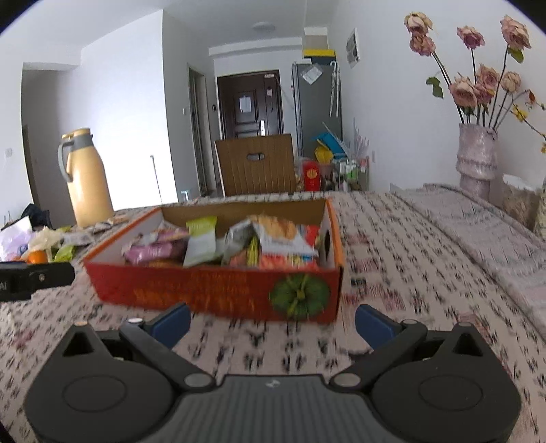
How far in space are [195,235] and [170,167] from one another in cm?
264.0

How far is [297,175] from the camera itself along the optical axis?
75.69 inches

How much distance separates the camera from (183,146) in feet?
9.589

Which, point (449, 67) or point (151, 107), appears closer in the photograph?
point (449, 67)

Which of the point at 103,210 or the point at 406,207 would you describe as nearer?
the point at 406,207

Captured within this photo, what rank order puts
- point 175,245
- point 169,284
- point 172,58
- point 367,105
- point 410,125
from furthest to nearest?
1. point 172,58
2. point 367,105
3. point 410,125
4. point 175,245
5. point 169,284

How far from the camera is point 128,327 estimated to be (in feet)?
0.248

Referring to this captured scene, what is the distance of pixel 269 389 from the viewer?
0.170 feet

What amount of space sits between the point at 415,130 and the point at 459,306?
1.166 meters

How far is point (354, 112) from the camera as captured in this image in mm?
2125

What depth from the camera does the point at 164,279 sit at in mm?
251

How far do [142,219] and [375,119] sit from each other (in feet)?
5.863

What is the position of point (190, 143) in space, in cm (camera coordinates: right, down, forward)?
(-114.3, -141.9, 316.8)

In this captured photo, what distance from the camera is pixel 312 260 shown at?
25.9cm

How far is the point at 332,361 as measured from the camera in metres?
0.207

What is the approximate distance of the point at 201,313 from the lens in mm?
278

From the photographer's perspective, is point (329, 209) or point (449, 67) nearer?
point (329, 209)

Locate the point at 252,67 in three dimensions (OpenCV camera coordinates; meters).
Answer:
(-0.398, -3.296, 3.830)

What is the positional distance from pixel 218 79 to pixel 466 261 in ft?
16.463

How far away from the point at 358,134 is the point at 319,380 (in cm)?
245.7

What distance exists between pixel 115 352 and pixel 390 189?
5.549ft

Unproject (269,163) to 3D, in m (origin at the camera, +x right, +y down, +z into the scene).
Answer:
(-0.023, -0.418, 1.230)

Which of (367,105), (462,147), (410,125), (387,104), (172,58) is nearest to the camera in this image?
(462,147)
